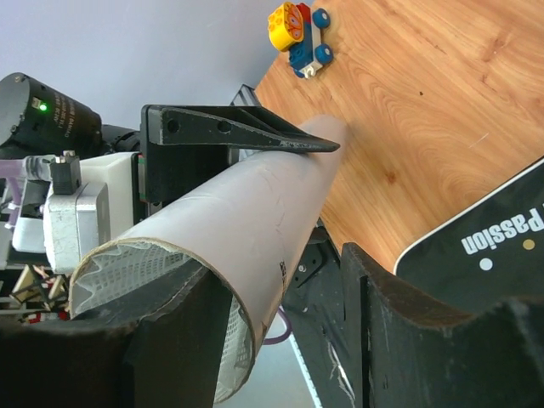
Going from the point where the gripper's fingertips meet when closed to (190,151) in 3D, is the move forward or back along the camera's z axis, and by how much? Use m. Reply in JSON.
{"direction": "forward", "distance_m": 0.101}

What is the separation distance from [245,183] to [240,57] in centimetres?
55.4

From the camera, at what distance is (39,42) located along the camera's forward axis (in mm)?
551

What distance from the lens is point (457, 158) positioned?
1.195ft

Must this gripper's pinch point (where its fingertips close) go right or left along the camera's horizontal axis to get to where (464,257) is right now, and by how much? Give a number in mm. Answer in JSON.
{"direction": "right", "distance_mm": 174}

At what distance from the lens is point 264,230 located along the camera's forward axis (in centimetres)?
15.1

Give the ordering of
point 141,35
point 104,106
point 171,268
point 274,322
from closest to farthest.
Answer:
point 171,268 < point 274,322 < point 141,35 < point 104,106

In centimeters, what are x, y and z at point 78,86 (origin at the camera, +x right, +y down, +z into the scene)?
(-31.3, -19.1, 61.5)

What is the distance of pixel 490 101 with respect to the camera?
34.7 centimetres

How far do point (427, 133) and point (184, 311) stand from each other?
37.9 cm

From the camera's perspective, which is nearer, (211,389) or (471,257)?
(211,389)

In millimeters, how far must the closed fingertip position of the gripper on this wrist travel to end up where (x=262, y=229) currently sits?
12

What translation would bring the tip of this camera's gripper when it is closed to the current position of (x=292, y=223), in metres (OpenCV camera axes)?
(0.004, -0.008, 0.027)

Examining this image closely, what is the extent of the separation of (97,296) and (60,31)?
1.852 ft

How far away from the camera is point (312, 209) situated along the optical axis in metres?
0.214

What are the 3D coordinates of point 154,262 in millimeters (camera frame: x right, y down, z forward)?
(-41, 20, 131)

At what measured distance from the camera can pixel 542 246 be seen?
0.281 metres

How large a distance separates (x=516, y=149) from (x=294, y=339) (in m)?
0.357

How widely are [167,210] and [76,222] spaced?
79mm

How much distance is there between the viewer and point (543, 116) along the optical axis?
307mm

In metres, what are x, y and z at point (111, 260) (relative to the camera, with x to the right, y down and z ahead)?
(-0.052, 0.019, 0.124)

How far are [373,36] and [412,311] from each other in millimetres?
490

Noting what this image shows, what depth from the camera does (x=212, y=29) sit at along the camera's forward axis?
2.021 ft

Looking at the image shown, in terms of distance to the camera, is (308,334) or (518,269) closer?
(518,269)

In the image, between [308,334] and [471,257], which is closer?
[471,257]

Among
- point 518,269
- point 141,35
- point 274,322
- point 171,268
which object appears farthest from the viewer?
point 141,35

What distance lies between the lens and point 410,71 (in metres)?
0.425
